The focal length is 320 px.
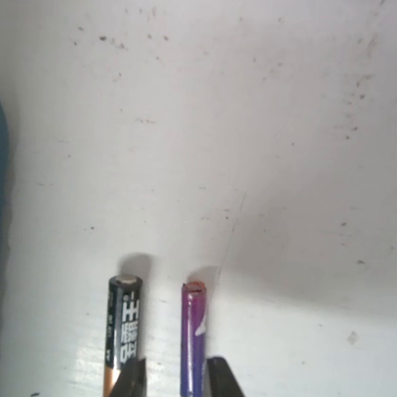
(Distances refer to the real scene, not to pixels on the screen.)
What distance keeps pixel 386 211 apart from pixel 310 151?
0.036m

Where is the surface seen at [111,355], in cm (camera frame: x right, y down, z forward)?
(-3.5, 5.8, 12.5)

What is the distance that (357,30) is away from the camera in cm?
12.8

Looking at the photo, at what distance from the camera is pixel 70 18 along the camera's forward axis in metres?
0.128

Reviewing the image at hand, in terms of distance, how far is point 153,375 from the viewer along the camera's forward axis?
138 millimetres

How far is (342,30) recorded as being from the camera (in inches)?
5.04

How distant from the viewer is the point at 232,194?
5.21 inches

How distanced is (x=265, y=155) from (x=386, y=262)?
61 millimetres

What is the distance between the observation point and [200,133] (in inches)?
5.14

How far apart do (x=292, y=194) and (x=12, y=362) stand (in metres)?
0.141

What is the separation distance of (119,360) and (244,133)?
0.320ft

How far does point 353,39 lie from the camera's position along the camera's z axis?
0.128 meters

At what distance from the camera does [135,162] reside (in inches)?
5.18

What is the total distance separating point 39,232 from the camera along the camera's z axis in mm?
134

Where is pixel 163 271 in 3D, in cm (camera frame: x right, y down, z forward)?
(-1.5, 2.8, 13.5)

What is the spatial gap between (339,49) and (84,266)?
0.132 meters

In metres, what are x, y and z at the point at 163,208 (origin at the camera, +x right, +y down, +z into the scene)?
(-0.015, 0.004, 0.133)

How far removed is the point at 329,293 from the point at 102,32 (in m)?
0.135
